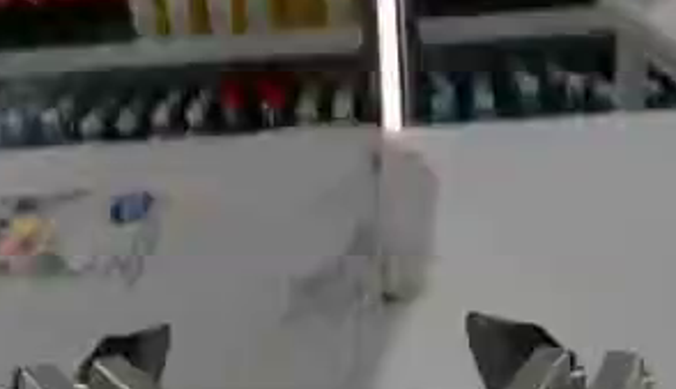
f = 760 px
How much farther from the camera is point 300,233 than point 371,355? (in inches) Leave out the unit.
3.6
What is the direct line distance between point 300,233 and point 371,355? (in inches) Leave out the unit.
4.2
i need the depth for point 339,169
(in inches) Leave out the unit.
18.9
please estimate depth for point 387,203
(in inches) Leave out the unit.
17.2
